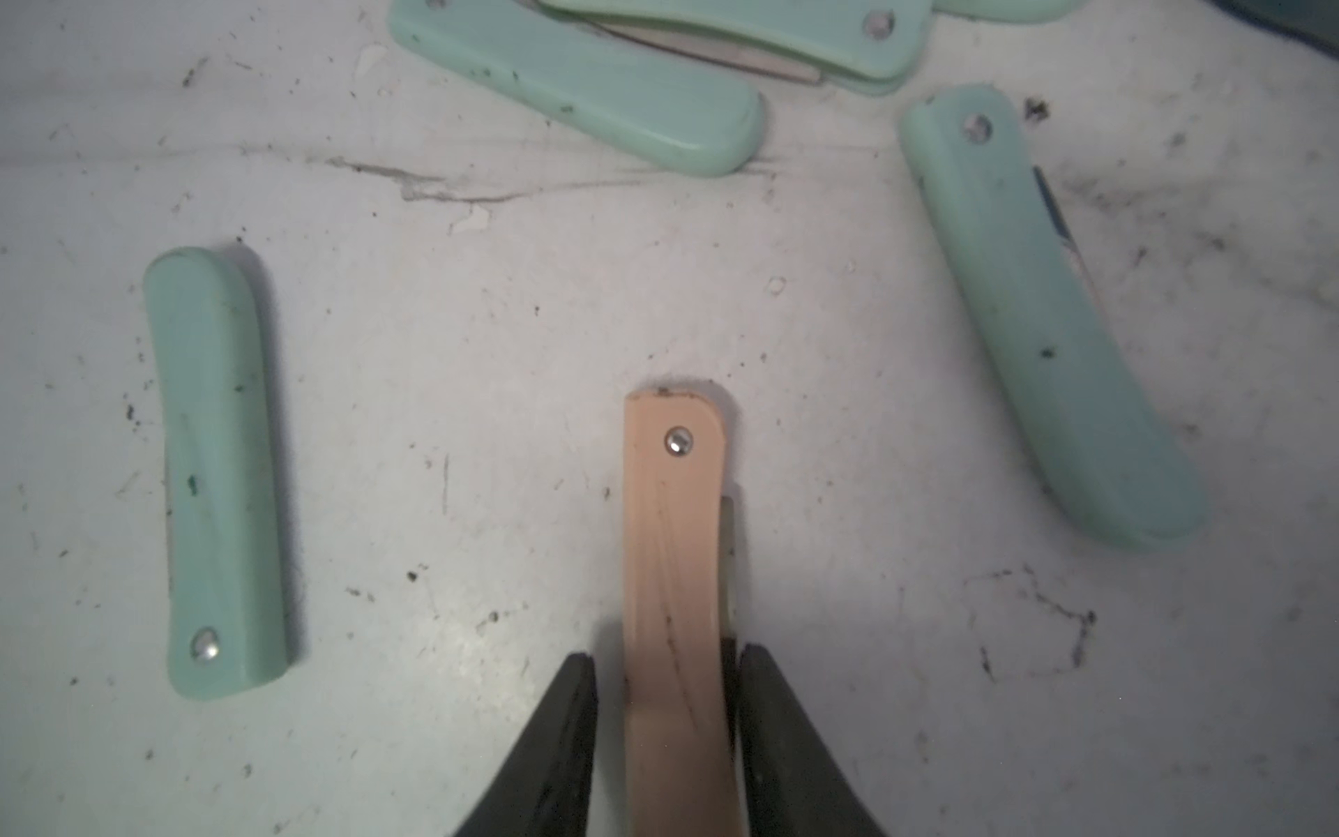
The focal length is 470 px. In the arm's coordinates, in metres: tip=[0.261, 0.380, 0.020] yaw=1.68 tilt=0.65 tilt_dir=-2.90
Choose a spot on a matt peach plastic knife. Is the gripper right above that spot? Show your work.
Matt peach plastic knife: at (674, 565)
Where the gripper would land: (663, 678)
Error right in the picture ≈ 0.002 m
Error up in the picture ≈ 0.021 m
Picture right, in the arm's axes = (cos(yaw), sin(yaw)) = (cos(1.68), sin(1.68)) = (-0.109, 0.994)
Picture up, in the arm's axes = (-sin(yaw), cos(yaw)) = (-0.994, -0.109)
Move = error right * picture right + error up * picture up = 0.002 * (-0.109, 0.994) + 0.021 * (-0.994, -0.109) = (-0.021, 0.000) m
Goal = tip + move = (0.261, 0.380) + (-0.021, 0.000) = (0.240, 0.380) m
Length of the move = sqrt((-0.021)^2 + 0.000^2) = 0.021 m
Lined up (within 0.02 m)? 0.021 >= 0.02, so no
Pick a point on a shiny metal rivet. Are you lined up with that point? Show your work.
Shiny metal rivet: at (680, 442)
Where the gripper would land: (663, 678)
Error right in the picture ≈ 0.004 m
Error up in the picture ≈ 0.044 m
Picture right, in the arm's axes = (cos(yaw), sin(yaw)) = (cos(1.68), sin(1.68)) = (-0.109, 0.994)
Picture up, in the arm's axes = (-sin(yaw), cos(yaw)) = (-0.994, -0.109)
Move = error right * picture right + error up * picture up = 0.004 * (-0.109, 0.994) + 0.044 * (-0.994, -0.109) = (-0.044, -0.001) m
Goal = tip + move = (0.261, 0.380) + (-0.044, -0.001) = (0.217, 0.379) m
Length of the move = sqrt((-0.044)^2 + (-0.001)^2) = 0.044 m
Lined up (within 0.02 m)? 0.044 >= 0.02, so no
